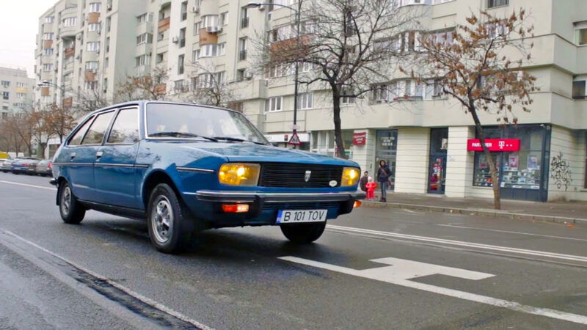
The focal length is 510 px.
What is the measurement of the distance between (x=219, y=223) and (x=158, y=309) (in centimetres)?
161

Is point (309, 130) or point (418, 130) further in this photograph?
point (309, 130)

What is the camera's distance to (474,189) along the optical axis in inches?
1025

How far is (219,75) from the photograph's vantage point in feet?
141

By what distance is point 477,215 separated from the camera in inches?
681

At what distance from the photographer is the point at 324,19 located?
816 inches

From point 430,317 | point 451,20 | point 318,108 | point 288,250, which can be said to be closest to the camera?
point 430,317

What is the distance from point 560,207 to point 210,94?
68.8 feet

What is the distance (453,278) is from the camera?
4.88 metres

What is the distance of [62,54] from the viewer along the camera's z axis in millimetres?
77375

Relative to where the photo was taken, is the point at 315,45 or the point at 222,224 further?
the point at 315,45

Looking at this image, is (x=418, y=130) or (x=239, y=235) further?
(x=418, y=130)

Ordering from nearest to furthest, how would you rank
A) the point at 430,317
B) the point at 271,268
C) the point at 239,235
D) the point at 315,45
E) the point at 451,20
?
the point at 430,317 < the point at 271,268 < the point at 239,235 < the point at 315,45 < the point at 451,20

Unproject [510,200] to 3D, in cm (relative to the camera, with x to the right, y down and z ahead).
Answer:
(1027, 168, 2433)

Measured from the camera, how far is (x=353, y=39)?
2559cm

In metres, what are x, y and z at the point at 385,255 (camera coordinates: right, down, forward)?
(1.08, 1.06, 6.02)

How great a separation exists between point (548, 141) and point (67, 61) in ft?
230

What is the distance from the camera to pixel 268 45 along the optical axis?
902 inches

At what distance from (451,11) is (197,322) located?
2663 cm

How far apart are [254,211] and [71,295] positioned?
177 cm

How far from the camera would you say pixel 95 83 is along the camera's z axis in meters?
61.7

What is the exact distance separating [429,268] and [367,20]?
1726 centimetres

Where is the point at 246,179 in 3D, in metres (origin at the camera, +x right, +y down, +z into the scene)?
(-0.46, 0.14, 5.04)
